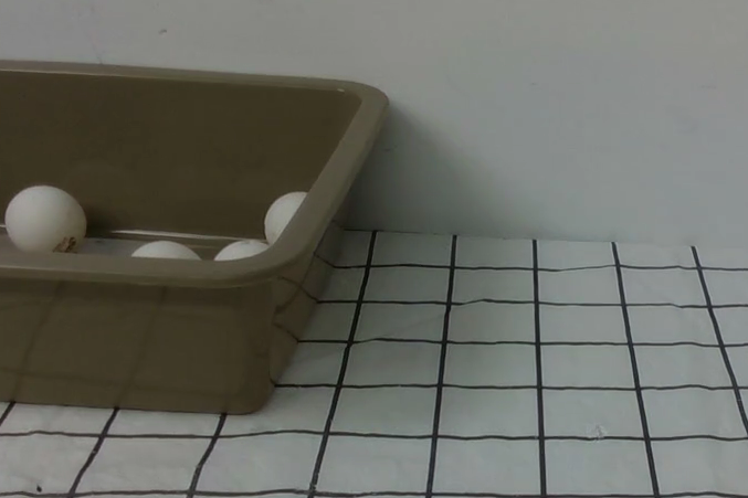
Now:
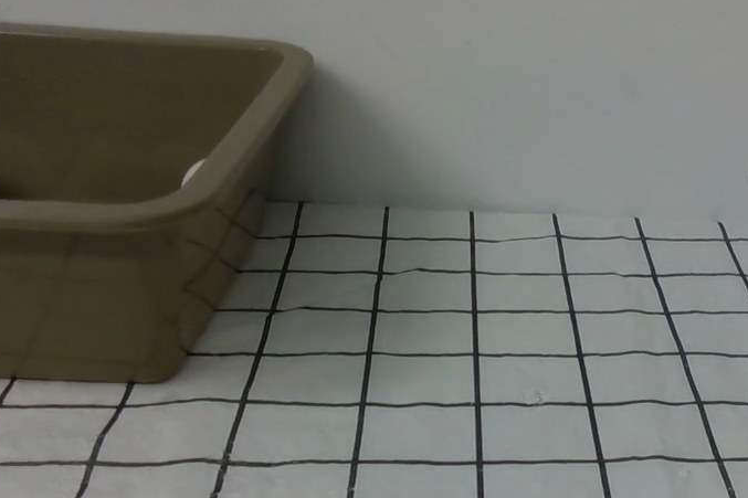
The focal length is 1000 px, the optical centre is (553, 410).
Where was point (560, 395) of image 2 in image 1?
[619, 429]
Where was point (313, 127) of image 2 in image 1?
[386, 160]
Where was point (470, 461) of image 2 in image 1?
[534, 494]
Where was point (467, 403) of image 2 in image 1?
[532, 436]
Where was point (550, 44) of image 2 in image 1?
[613, 83]
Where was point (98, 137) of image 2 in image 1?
[187, 171]
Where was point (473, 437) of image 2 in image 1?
[537, 471]
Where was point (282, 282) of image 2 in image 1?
[358, 312]
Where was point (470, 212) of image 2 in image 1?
[533, 240]
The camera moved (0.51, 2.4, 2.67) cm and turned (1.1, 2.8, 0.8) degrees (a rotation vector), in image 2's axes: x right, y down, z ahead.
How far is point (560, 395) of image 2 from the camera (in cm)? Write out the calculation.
Same point in image 1: (619, 429)
Lens distortion: small
With the camera's turn undone = (619, 429) rotated by (-1.1, -2.8, -0.8) degrees = (570, 448)
Disparity in y = 448 - 395 = 53 px
Pixels from centre = 448 - 410 = 38 px
Depth = (focal length * move down - pixels from centre * move ahead) / disparity = (1000 * 2.4 - 38 * 2.67) / 53 = (2400 - 101.46) / 53 = 2298.54 / 53 = 43.4 cm
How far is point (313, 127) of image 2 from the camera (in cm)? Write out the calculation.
Same point in image 1: (386, 160)
Lens distortion: small
With the camera's turn undone = (386, 160) rotated by (-1.1, -2.8, -0.8) degrees = (333, 181)
Disparity in y = 181 - 127 = 54 px
Pixels from centre = 181 - 410 = -229 px
Depth = (focal length * move down - pixels from centre * move ahead) / disparity = (1000 * 2.4 - (-229) * 2.67) / 54 = (2400 - (-611.43)) / 54 = 3011.43 / 54 = 55.8 cm
